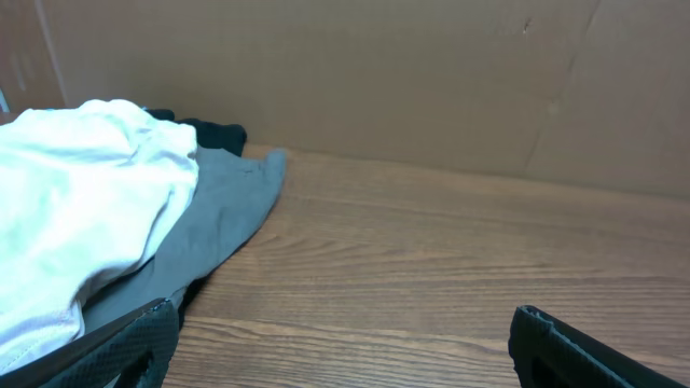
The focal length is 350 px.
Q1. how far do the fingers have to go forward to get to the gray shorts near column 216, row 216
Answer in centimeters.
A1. Around 23.8 cm to go.

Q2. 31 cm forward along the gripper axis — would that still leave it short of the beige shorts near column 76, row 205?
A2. No

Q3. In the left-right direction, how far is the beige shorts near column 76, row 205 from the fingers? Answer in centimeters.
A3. Something like 23.6 cm to the left.

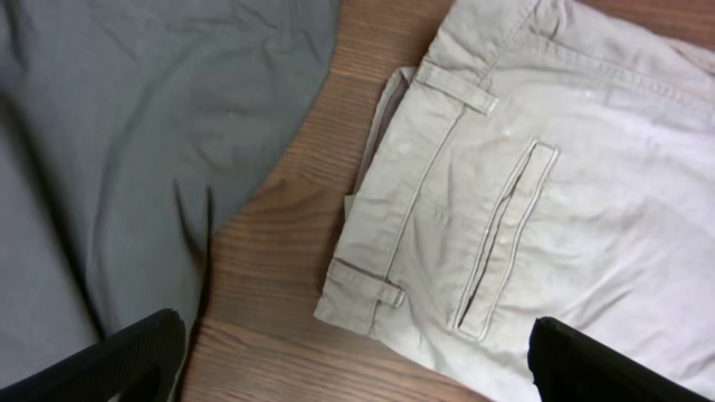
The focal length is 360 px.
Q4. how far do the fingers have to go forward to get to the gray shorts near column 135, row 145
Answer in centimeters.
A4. Around 17.5 cm to go.

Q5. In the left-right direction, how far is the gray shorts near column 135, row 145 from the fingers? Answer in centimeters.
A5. Something like 15.8 cm to the left.

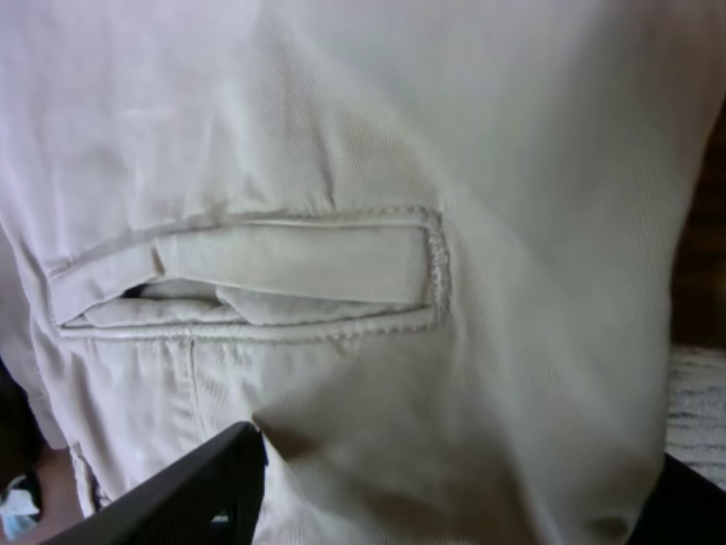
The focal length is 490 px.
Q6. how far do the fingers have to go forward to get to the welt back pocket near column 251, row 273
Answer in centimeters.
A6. Around 3.5 cm to go.

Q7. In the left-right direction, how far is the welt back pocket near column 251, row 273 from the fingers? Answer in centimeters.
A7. Something like 4.2 cm to the left.

